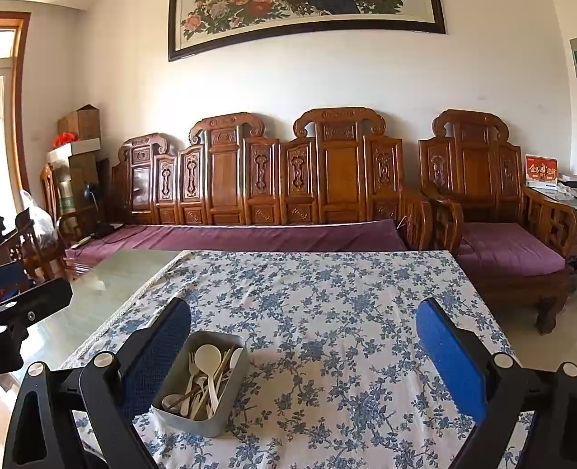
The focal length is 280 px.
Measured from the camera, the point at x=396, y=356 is 18.8 inches away.
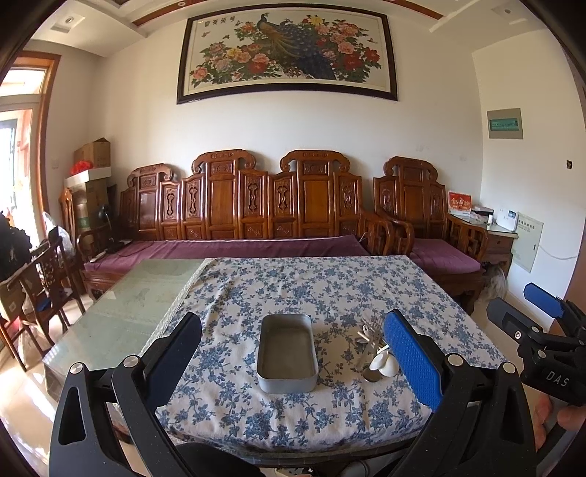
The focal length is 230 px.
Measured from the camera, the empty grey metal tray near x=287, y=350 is 20.0 inches away.
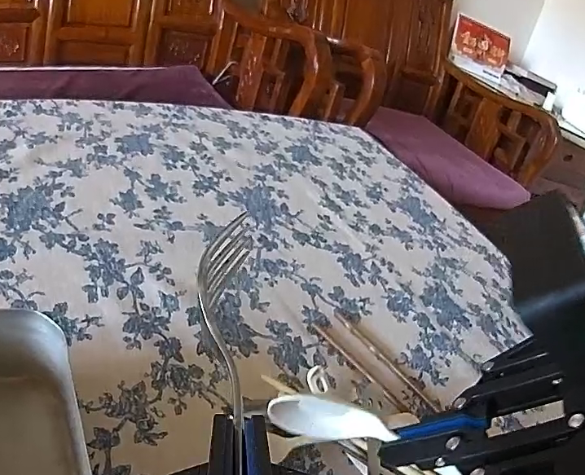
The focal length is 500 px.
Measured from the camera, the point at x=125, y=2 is 45.7 inches away.
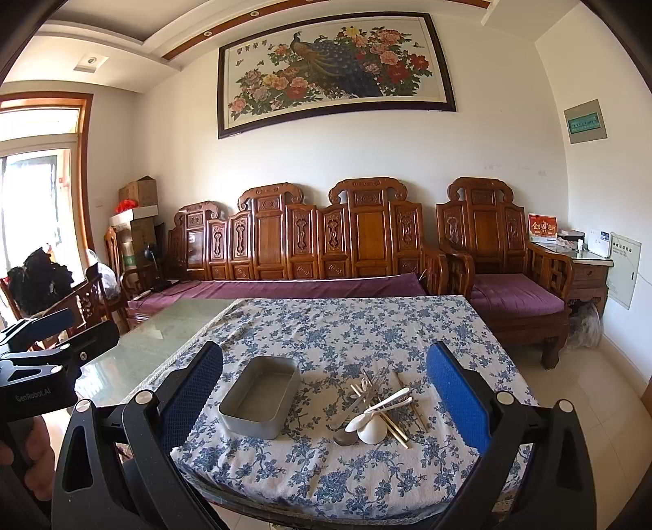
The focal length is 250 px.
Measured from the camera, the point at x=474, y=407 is 2.7 inches away.
